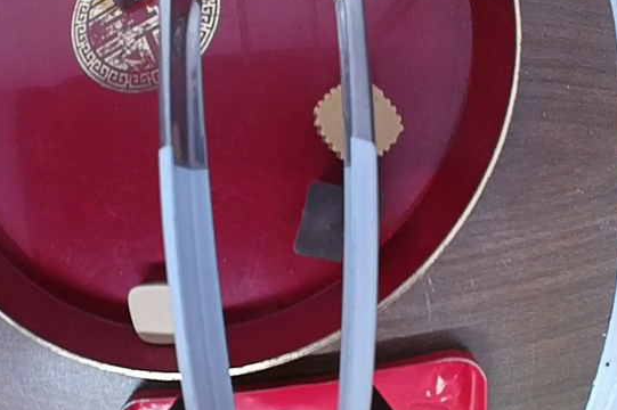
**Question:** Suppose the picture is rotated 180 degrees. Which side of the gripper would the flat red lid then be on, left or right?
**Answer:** Left

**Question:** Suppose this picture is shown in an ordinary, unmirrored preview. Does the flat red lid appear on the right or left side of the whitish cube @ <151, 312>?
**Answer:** Right

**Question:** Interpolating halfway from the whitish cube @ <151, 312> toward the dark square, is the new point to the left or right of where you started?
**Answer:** Right

